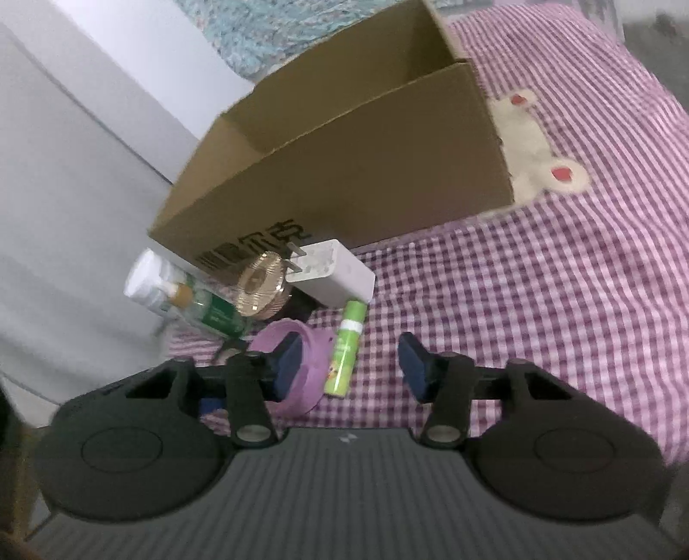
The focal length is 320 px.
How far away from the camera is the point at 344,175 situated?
0.201m

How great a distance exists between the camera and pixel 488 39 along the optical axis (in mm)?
337

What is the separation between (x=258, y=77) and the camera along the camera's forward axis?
52.47 inches

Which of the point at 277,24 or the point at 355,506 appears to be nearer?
the point at 355,506

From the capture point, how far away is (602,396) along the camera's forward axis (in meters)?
0.116

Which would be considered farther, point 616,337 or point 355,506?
point 616,337

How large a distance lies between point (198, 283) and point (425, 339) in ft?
0.709

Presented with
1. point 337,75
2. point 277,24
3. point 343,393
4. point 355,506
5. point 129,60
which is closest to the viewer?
point 355,506

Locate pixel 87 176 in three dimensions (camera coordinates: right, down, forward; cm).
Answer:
(-100.5, -34.6, 88.6)

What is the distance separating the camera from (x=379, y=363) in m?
0.207

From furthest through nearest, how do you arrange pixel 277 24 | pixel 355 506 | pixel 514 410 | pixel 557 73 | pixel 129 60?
pixel 277 24 > pixel 129 60 > pixel 557 73 > pixel 514 410 > pixel 355 506

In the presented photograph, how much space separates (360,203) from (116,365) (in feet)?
3.932

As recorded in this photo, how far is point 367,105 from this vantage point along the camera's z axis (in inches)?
6.10

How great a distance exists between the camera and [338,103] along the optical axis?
1.226 ft

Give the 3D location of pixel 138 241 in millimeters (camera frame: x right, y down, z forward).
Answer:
(-847, -103, 1089)

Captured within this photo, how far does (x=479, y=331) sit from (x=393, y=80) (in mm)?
308

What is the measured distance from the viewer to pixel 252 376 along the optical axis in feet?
0.270

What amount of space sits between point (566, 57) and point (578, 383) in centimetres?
34.0

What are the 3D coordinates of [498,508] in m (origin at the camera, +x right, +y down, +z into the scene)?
(0.024, 0.038, 0.035)

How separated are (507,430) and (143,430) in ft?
0.245

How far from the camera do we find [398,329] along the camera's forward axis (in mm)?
211

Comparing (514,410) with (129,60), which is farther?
(129,60)

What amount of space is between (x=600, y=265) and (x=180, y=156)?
1298 millimetres
